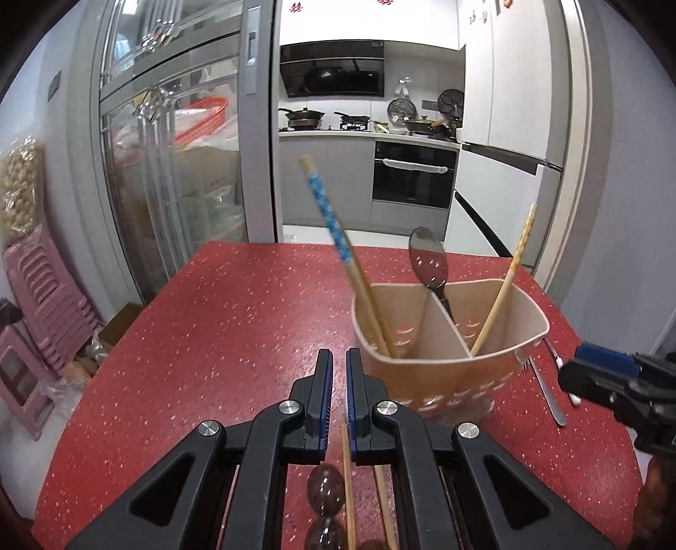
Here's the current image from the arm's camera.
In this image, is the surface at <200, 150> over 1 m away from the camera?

No.

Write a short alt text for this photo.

A gripper reaches over a speckled red table toward a utensil holder, with a kitchen in the background.

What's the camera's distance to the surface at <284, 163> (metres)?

1.946 m.

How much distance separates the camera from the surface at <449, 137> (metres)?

1.701 m.

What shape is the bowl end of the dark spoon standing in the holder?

A rounded oval

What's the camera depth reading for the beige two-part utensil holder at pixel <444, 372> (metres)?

0.174 m.

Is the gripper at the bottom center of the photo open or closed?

It is slightly open, with a narrow gap between its two fingers.

